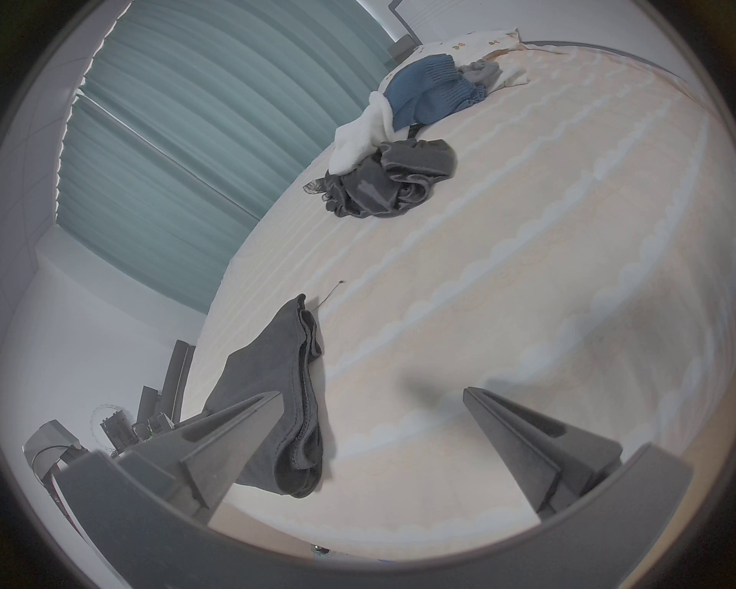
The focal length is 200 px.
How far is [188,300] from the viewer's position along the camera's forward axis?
1927 millimetres

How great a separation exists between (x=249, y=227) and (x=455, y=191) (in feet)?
6.105

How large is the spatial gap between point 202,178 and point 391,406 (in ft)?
6.326

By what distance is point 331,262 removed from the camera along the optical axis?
0.288 meters

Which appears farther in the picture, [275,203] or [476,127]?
[275,203]

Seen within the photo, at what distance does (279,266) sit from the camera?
0.438 meters

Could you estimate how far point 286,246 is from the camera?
481 millimetres

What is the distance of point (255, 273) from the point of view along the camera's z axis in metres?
0.574

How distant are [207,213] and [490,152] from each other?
1993 mm

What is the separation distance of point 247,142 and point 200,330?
7.183ft

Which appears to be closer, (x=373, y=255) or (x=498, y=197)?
(x=498, y=197)

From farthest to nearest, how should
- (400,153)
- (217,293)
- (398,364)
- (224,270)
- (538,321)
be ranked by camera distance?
(224,270) → (217,293) → (400,153) → (398,364) → (538,321)

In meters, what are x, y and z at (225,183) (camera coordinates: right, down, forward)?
(-1.121, -0.882, 1.237)

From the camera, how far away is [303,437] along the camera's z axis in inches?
5.85

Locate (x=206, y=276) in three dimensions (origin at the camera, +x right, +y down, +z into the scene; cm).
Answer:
(-175.2, -20.0, 179.3)

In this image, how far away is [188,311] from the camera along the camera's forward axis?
1.968m

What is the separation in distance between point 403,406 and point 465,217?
171 millimetres

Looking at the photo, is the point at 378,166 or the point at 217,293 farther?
the point at 217,293

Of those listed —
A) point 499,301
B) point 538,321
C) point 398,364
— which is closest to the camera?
point 538,321

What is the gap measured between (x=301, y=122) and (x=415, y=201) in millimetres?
1494

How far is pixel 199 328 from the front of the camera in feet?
6.605

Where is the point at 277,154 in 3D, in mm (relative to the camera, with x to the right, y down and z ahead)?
(-666, -1041, 1205)

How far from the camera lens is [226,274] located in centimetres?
118.9
